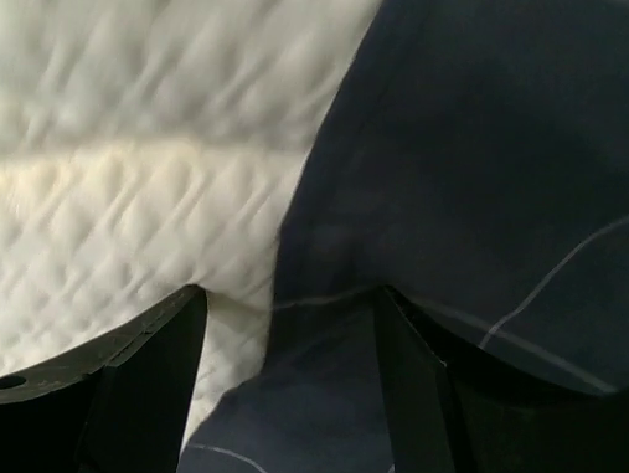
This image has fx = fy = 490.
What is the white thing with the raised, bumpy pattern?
It looks like a quilted fabric surface, such as a mattress or padded cover.
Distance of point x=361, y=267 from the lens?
14.0 cm
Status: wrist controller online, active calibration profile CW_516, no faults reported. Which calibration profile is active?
CW_516
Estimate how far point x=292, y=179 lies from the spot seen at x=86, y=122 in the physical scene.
6.0 cm
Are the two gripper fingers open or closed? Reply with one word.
Open
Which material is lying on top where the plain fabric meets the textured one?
The dark fabric with thin pale lines is lying on the white quilted surface.
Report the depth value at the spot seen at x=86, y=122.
13.3 cm
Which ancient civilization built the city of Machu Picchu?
Machu Picchu was built by the Inca.
